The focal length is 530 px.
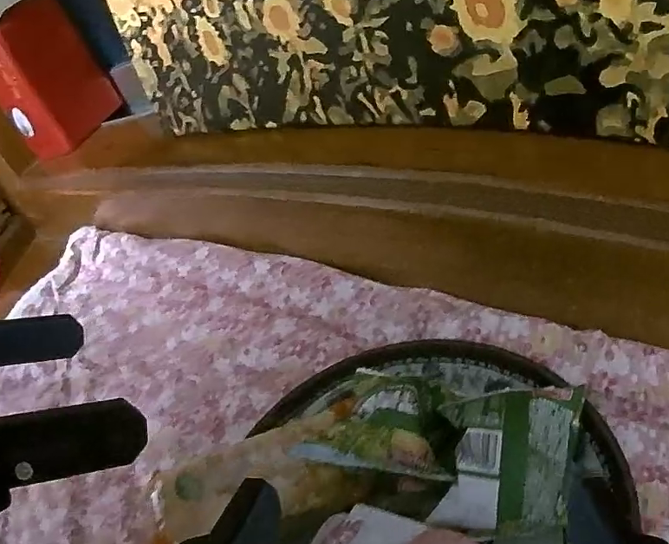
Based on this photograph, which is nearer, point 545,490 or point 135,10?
point 545,490

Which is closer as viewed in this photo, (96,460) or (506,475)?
(96,460)

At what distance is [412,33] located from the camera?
8.35 inches

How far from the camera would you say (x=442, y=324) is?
23.7 centimetres

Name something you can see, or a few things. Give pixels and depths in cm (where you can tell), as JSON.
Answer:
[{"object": "crumpled green packets", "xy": [476, 451], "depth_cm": 16.6}, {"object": "plate", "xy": [606, 484]}]

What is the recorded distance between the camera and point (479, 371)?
0.712ft

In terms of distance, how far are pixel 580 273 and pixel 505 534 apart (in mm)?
100

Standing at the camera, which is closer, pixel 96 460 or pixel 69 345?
pixel 96 460

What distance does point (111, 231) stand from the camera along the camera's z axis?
47.7 centimetres

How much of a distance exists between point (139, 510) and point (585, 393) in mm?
229

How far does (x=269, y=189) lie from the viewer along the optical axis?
0.28m

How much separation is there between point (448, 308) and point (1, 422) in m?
0.19

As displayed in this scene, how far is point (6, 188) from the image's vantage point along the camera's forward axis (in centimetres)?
67.4

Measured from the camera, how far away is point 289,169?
27.1 cm

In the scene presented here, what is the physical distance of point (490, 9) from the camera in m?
0.18

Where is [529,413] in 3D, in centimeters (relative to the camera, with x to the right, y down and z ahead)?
(6.6, 4.8, 16.7)

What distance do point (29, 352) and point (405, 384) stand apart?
159 millimetres

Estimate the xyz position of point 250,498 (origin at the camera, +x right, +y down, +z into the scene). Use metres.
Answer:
(-0.018, 0.045, 0.099)
